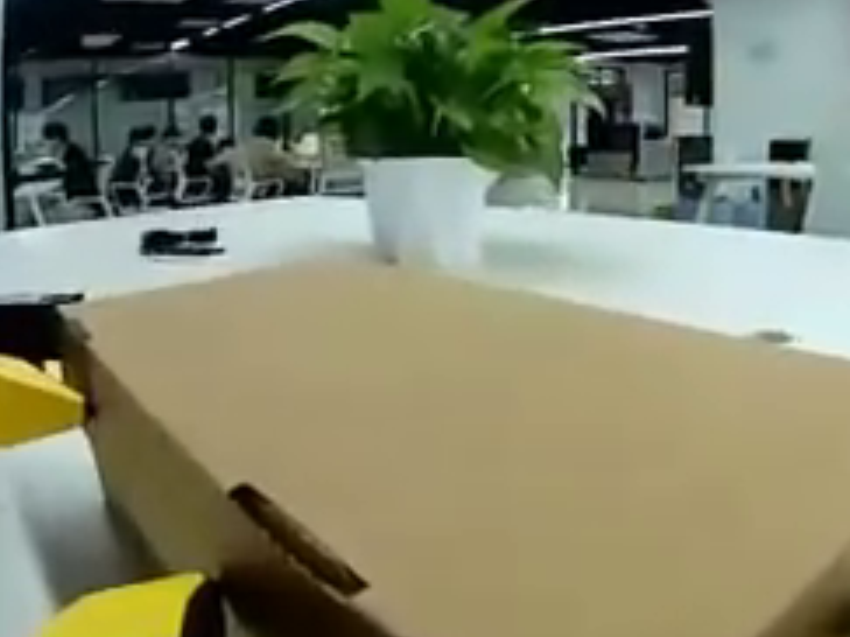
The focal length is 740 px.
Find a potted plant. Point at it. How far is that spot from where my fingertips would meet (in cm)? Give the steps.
Where the fingertips would meet: pixel (579, 562), depth: about 12.8 cm
Potted plant: pixel (435, 110), depth: about 77.6 cm
Forward = object depth - fingertip depth = 77.6 - 12.8 = 64.8 cm
Right of the fingertips: about -10.0 cm
Down from the fingertips: about -21.8 cm
Total distance = sqrt(forward^2 + right^2 + down^2) = sqrt(64.8^2 + (-10.0)^2 + (-21.8)^2) = 69.1 cm
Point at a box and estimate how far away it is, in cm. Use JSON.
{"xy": [550, 512], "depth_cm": 10.9}
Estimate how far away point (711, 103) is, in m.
5.053
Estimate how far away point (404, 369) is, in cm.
18.2
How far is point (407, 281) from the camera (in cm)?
28.4
